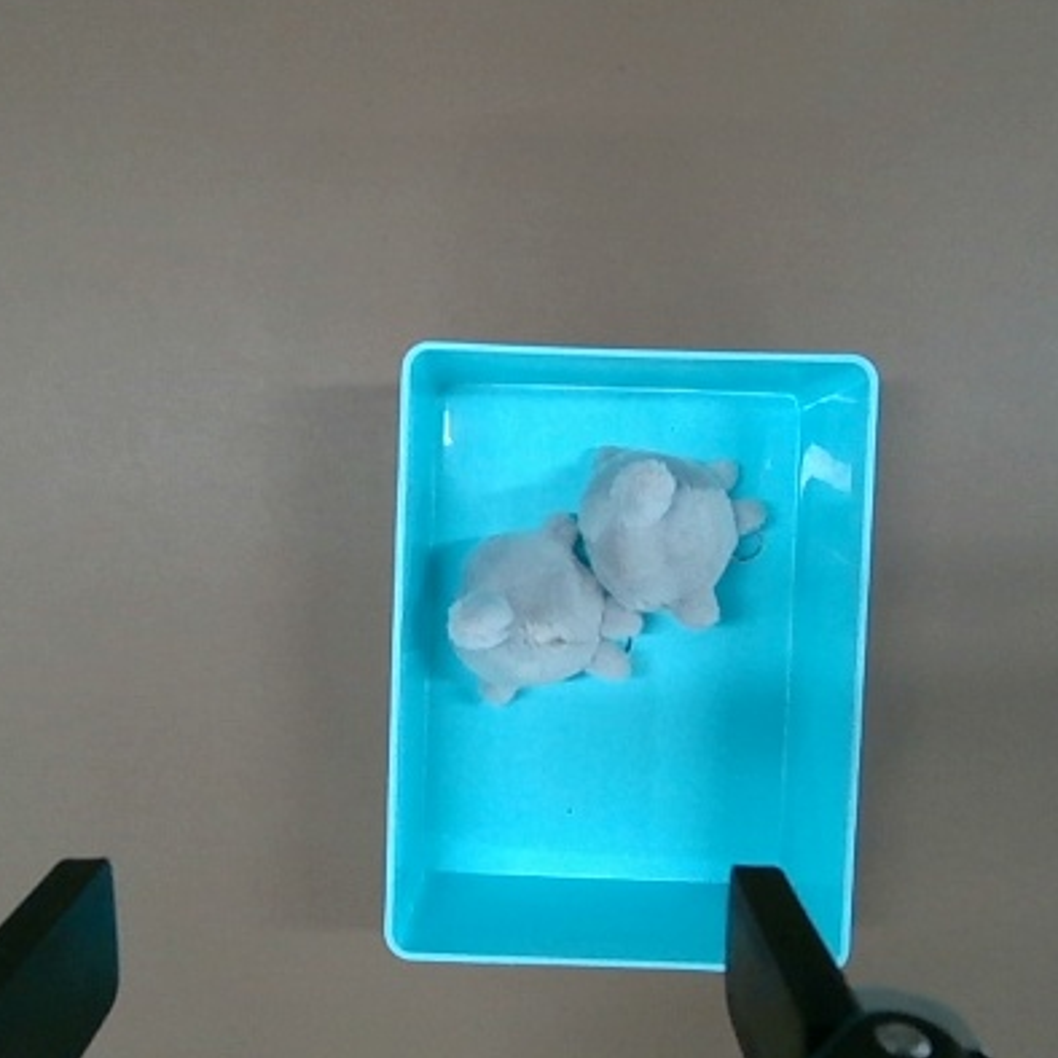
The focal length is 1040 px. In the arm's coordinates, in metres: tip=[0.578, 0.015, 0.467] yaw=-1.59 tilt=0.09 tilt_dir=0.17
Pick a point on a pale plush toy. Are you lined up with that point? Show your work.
Pale plush toy: pixel (535, 621)
Spot straight below the gripper: (482, 649)
Offset right in the picture ≈ 0.030 m
Offset up in the picture ≈ 0.015 m
Picture right, in the arm's axes = (cos(yaw), sin(yaw)) = (cos(-1.59), sin(-1.59)) = (-0.019, -1.000)
Picture up, in the arm's axes = (-sin(yaw), cos(yaw)) = (1.000, -0.019)
Move = offset right × picture right + offset up × picture up = 0.030 × (-0.019, -1.000) + 0.015 × (1.000, -0.019) = (0.014, -0.030) m
Goal = tip + move = (0.578, 0.015) + (0.014, -0.030) = (0.592, -0.015) m
Distance to move = √(0.014² + (-0.030)²) = 0.033 m
Lined up (within 0.02 m)? 0.033 ≥ 0.02, so no
